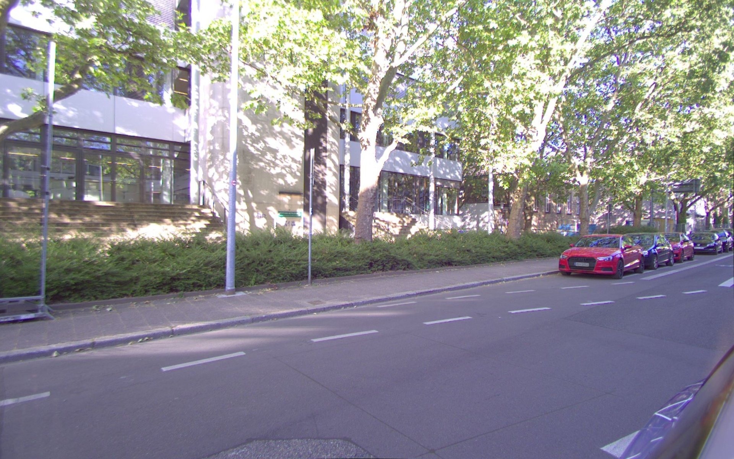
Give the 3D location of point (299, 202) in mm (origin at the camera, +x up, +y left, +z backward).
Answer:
(1048, 3012, -18409)

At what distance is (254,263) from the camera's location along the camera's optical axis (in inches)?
355

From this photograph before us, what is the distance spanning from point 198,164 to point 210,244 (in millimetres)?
9626

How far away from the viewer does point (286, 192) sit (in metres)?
17.8

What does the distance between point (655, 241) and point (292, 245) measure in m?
16.0

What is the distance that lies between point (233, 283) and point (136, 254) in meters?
2.02

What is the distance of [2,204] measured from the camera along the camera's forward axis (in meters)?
12.1

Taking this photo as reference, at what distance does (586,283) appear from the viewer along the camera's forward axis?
10.6 meters

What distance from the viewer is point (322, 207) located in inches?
761

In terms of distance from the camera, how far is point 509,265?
14.3m

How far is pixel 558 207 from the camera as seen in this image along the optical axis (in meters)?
53.4

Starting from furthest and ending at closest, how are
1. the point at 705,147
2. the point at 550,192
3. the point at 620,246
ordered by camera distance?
the point at 550,192
the point at 705,147
the point at 620,246

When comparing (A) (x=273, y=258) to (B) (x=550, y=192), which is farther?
(B) (x=550, y=192)

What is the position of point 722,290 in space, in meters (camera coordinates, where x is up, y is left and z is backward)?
(-1.57, -9.01, -9.50)

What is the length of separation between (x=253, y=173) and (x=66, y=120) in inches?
327

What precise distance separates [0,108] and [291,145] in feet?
37.7

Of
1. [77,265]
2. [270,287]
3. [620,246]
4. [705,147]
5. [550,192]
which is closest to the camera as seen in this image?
[77,265]

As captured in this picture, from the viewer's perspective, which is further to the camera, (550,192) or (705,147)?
(550,192)

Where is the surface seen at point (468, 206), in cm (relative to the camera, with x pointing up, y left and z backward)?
(195, -1164, -4133)

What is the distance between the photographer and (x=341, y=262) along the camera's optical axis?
1015 cm

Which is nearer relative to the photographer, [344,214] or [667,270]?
[667,270]

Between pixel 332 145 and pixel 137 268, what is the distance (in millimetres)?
13316

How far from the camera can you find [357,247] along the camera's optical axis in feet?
35.9
